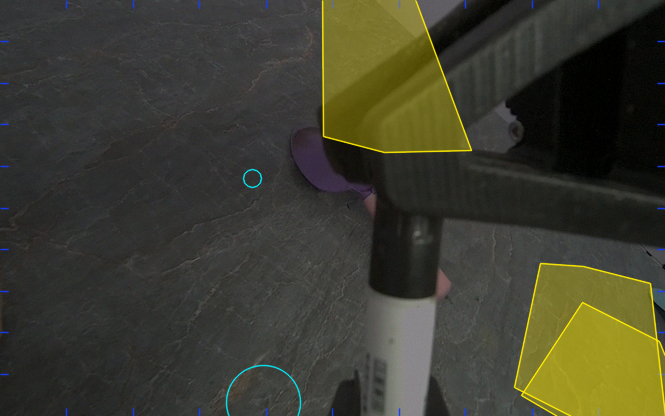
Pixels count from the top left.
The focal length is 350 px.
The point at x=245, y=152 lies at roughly 332 mm from the camera.
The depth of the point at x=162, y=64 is 362 mm.
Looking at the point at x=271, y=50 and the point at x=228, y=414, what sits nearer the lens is the point at x=228, y=414.
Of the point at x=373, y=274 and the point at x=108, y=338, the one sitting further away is the point at x=108, y=338.
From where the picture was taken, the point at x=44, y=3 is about 360 mm away.
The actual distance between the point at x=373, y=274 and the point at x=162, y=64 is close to 371 mm.
